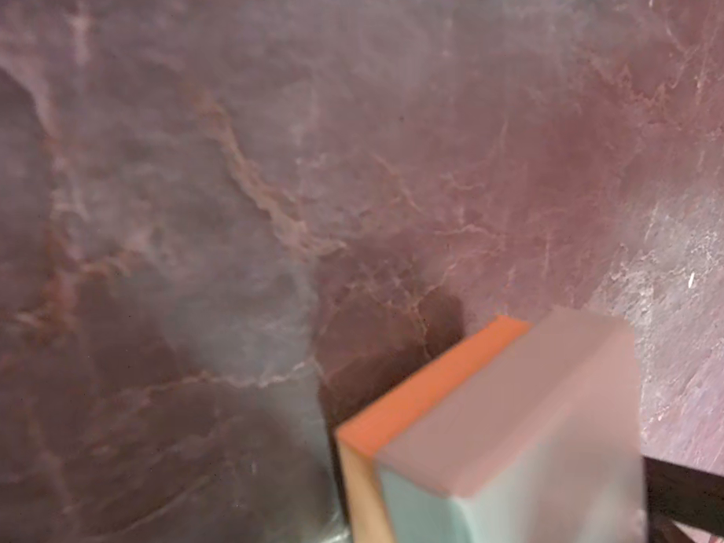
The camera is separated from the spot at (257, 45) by 7.0 centimeters.
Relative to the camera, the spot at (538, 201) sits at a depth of 12.4 centimeters.
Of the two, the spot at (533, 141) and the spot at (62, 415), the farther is the spot at (533, 141).
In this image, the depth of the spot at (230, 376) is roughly 7.8 centimeters.
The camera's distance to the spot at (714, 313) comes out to 25.8 centimeters.
